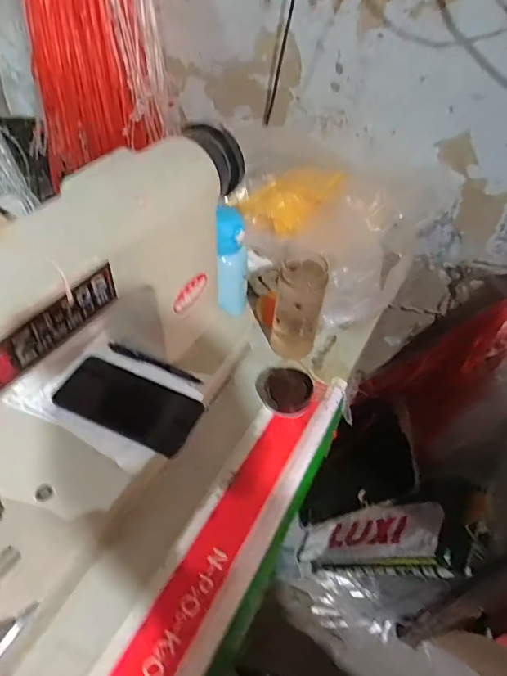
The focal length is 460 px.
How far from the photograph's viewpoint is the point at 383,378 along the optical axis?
1135mm

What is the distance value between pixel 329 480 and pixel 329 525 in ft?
0.356

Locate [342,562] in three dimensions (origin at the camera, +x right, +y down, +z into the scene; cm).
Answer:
(18.8, 47.6, 97.6)

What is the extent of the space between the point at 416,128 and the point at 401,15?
171 mm

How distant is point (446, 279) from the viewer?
0.928 m

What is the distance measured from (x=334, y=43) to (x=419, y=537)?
89.2cm

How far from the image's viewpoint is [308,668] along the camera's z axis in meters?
0.971

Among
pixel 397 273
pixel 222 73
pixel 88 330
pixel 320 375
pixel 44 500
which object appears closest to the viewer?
pixel 44 500

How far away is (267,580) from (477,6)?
1.157 metres

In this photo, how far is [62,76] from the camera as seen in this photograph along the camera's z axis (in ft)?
2.818

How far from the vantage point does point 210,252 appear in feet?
1.862

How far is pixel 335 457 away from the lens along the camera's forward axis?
107.6cm

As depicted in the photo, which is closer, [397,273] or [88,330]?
[88,330]

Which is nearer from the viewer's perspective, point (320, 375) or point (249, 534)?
point (249, 534)

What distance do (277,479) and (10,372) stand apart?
317 mm

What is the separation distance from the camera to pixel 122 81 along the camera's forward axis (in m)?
0.869

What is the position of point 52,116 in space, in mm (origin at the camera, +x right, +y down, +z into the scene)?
(-397, -438, 911)

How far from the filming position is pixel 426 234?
2.967 feet

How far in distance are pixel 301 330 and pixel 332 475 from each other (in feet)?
1.923

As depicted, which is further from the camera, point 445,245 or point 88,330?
point 445,245

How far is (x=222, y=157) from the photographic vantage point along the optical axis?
52.8cm

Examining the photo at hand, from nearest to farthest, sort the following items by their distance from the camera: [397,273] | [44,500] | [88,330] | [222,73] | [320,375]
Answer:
1. [44,500]
2. [88,330]
3. [320,375]
4. [397,273]
5. [222,73]

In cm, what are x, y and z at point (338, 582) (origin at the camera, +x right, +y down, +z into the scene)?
(19.8, 57.0, 107.5)
